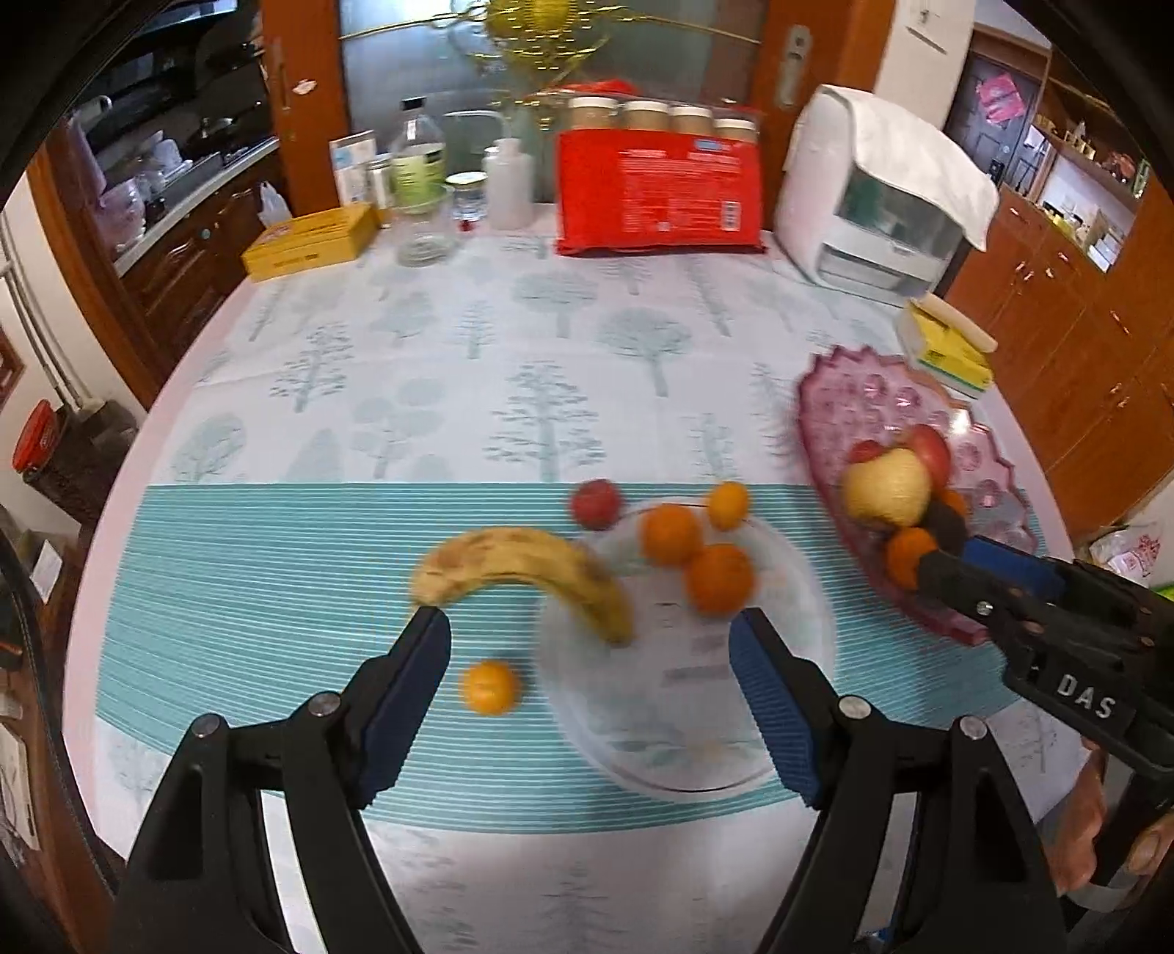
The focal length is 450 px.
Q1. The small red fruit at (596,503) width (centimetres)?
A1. about 3 cm

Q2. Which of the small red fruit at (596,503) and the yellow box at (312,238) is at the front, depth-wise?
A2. the small red fruit

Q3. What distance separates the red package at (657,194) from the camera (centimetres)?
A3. about 44 cm

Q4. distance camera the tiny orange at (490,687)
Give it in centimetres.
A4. about 21 cm

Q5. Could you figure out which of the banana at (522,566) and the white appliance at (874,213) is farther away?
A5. the white appliance

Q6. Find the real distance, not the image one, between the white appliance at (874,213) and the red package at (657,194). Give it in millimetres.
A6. about 289 mm

